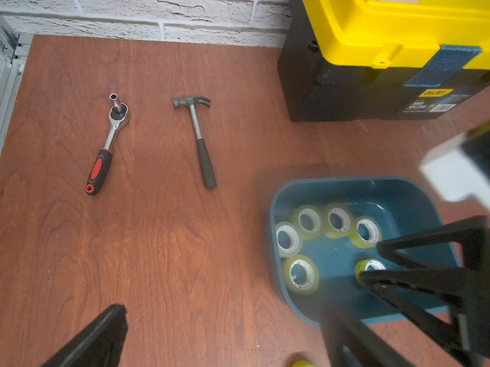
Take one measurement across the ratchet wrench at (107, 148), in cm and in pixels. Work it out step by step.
Real span ~ 14.4 cm
Opposite edges: (96, 194), (120, 102)
Span in the image = sqrt((120 - 96)**2 + (194 - 102)**2) = 95 px
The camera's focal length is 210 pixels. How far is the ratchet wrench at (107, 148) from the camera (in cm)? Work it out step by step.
Distance from the camera = focal length * real span / span in the image = 210 * 14.4 / 95 = 31.8 cm
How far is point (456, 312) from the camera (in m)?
0.142
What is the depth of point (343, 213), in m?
0.326
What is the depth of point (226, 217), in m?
0.321
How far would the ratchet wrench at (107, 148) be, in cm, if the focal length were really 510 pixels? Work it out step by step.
Distance from the camera = focal length * real span / span in the image = 510 * 14.4 / 95 = 77.3 cm
